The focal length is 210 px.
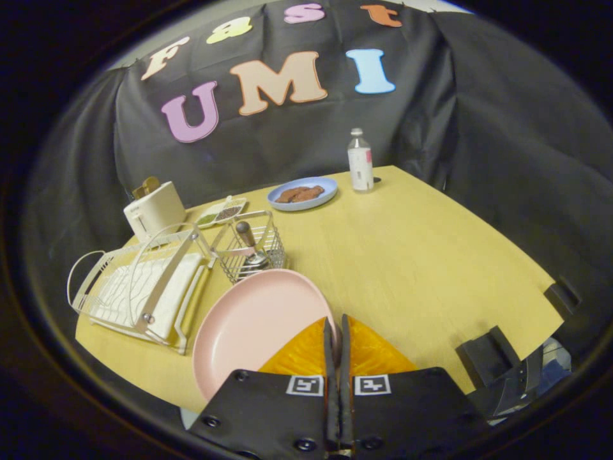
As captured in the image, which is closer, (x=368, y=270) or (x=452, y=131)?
(x=368, y=270)

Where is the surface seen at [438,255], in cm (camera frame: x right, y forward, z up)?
(22.5, 30.6, -4.9)

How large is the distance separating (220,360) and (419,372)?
218 mm

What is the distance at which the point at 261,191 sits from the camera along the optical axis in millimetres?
745

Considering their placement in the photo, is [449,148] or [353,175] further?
[449,148]

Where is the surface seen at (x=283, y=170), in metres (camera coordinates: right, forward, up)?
(-0.105, 0.860, 0.288)

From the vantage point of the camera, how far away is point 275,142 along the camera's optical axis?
2.581ft

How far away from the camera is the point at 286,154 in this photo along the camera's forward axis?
2.688ft

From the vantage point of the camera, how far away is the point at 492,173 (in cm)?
55.5

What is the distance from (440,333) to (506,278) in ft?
0.541

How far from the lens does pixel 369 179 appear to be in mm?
536

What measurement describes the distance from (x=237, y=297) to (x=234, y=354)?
0.084 metres

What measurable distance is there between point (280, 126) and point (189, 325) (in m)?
0.811

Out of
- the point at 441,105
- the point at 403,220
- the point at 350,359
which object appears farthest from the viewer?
the point at 441,105

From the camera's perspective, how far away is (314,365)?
80 mm

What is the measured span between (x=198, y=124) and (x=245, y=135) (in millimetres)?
242

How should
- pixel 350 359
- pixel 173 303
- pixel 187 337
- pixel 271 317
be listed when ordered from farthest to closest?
pixel 173 303 → pixel 187 337 → pixel 271 317 → pixel 350 359

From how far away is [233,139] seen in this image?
77.1 cm

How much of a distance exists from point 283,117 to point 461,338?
921mm

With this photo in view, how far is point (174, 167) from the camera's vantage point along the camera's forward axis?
2.667 ft

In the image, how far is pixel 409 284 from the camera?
274 millimetres

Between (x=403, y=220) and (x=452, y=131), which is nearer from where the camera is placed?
(x=403, y=220)

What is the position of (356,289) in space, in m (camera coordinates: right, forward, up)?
(0.073, 0.295, -0.103)
